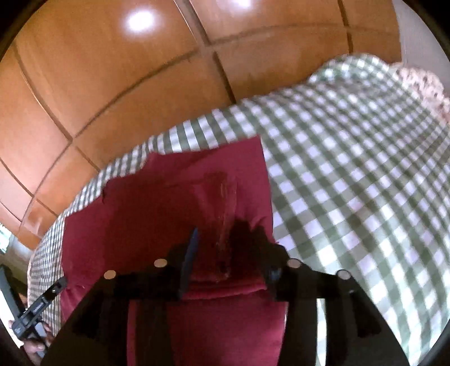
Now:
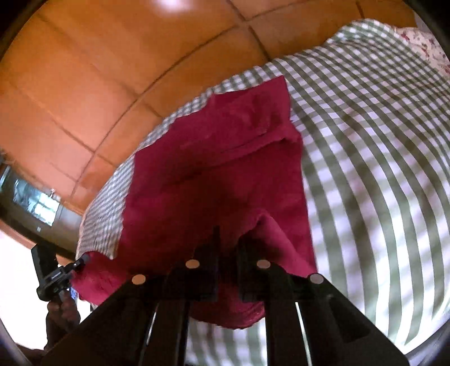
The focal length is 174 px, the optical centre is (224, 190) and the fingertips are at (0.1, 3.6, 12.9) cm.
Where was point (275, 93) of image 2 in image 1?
[248, 172]
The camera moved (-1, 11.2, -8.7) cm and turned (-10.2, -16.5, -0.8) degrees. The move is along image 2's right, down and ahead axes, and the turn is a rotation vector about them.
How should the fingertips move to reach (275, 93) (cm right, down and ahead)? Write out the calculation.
Same point in image 1: (248, 172)
Lens distortion: too large to triangulate
Estimated depth ~ 24.9 cm
Right of the camera ~ 8.6 cm
Down from the camera ~ -16.1 cm
From the fingertips = (right, down, depth) - fingertips = (8.6, -16.1, 24.9) - (0.1, 3.6, 12.9) = (8.5, -19.7, 12.0) cm
Is that point where the fingertips would close? no
